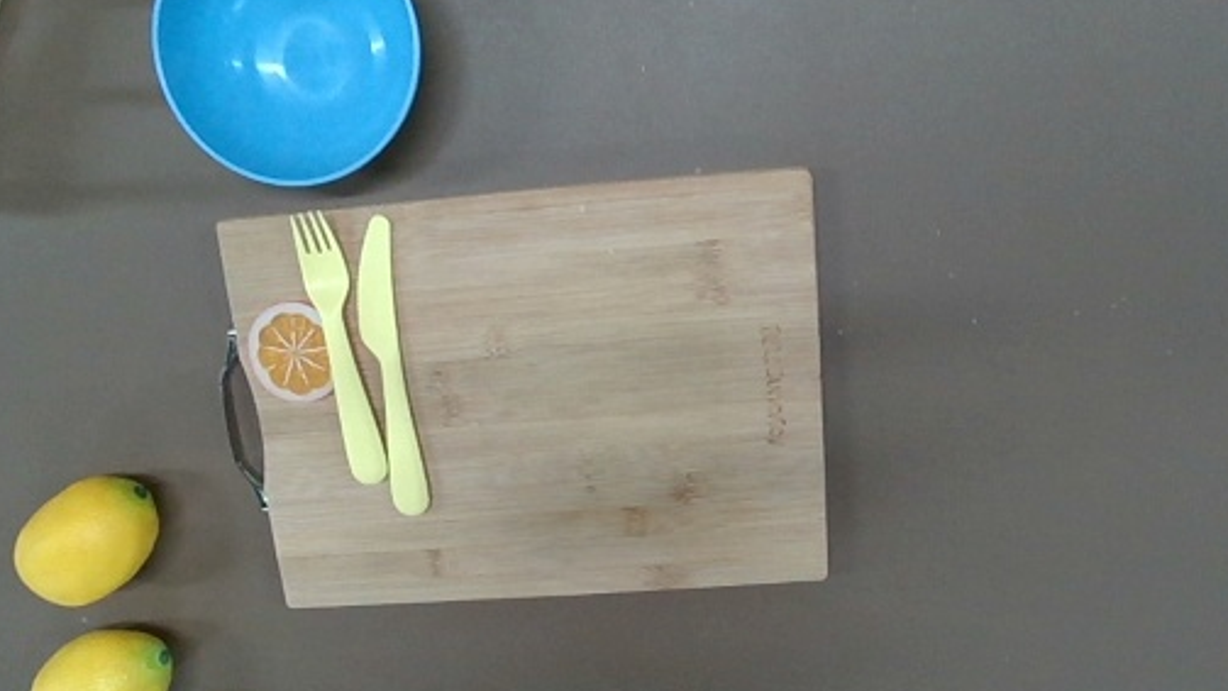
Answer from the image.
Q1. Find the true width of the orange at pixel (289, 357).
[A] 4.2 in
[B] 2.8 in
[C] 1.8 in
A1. [C] 1.8 in

